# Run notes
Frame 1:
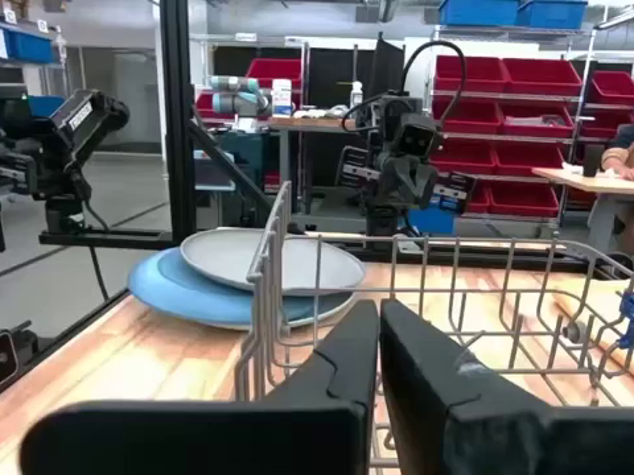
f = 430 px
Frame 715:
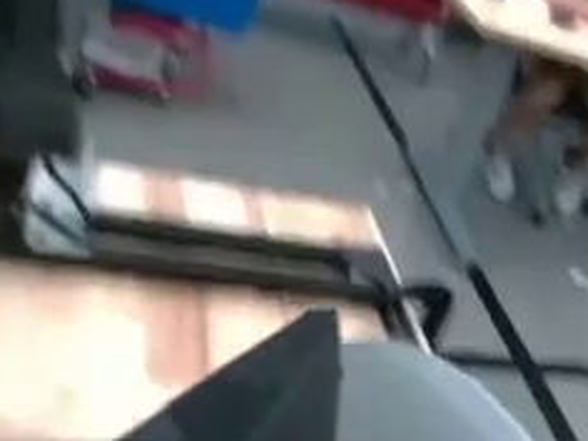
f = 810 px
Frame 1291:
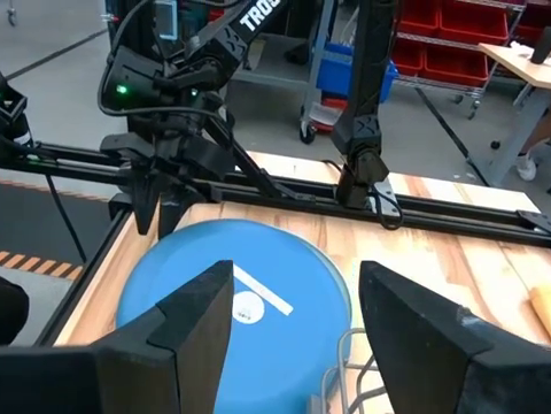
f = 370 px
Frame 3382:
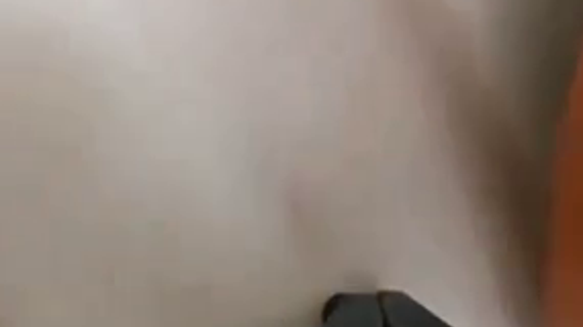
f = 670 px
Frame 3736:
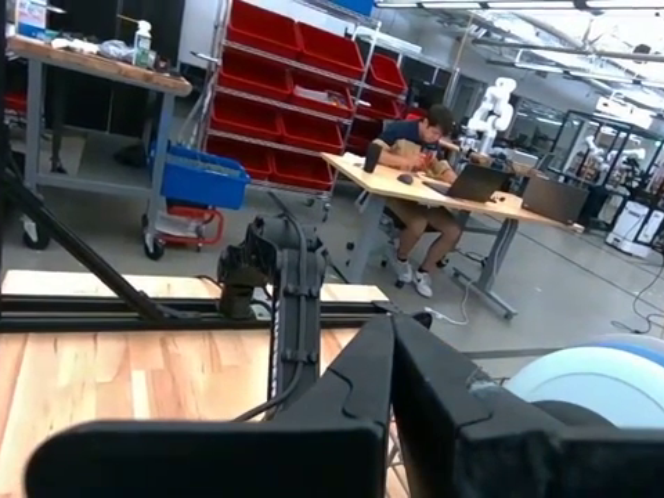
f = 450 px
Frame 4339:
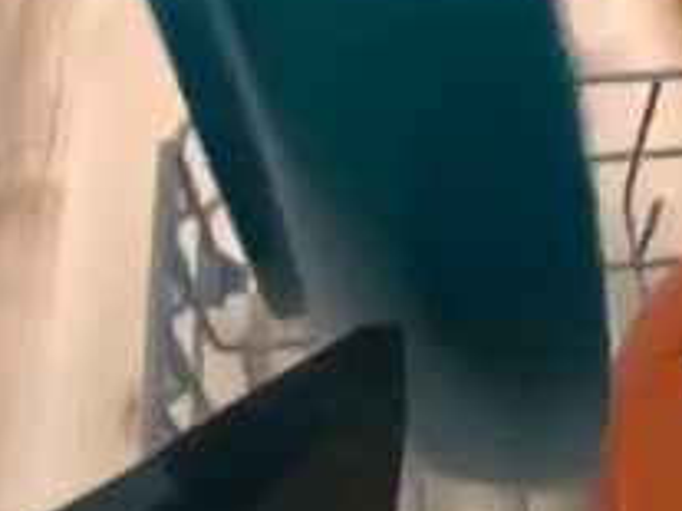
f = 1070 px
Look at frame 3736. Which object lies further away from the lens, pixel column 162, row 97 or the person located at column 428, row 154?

The person located at column 428, row 154

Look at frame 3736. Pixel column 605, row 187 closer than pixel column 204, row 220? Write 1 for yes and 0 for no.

0

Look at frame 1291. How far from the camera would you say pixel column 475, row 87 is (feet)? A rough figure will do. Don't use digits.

Eleven feet

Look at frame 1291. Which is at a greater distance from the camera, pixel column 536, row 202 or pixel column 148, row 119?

Pixel column 536, row 202

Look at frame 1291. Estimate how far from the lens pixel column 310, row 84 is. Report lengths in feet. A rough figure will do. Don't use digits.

Eight feet

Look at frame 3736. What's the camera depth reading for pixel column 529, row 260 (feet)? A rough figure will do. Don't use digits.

Fifteen feet

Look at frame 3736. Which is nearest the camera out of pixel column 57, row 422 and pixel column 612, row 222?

Pixel column 57, row 422

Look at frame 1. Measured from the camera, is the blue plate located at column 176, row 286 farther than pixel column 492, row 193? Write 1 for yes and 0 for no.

0

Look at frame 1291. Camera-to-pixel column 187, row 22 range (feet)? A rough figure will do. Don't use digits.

Seven feet

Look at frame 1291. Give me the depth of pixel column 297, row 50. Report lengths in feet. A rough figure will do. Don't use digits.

Nine feet

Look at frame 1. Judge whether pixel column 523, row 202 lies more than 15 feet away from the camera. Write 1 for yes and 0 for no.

0

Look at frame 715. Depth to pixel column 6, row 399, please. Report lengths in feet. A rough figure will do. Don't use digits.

Two feet

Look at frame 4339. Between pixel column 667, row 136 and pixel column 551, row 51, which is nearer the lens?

Pixel column 551, row 51

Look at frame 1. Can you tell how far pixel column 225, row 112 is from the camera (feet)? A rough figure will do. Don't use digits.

Eight feet

